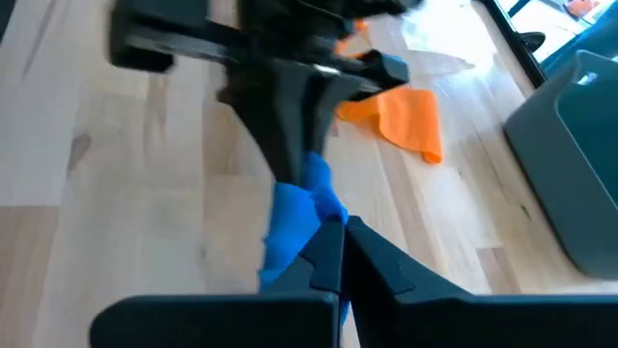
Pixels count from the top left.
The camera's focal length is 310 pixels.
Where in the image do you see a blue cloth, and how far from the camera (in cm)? (293, 221), 17 cm
